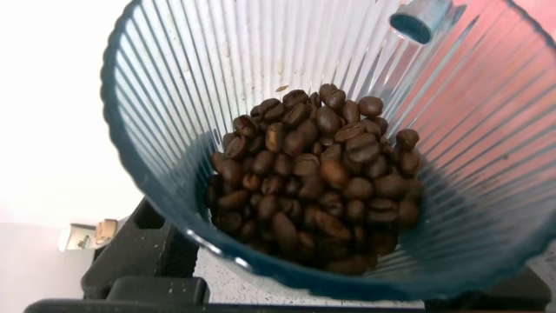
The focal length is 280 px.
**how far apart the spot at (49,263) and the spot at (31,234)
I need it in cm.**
11.4 centimeters.

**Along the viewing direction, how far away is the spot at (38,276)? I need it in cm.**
92.3 centimeters.

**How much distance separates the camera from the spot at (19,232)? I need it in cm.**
92.6 centimeters.

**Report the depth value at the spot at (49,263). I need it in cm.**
94.7 centimeters.

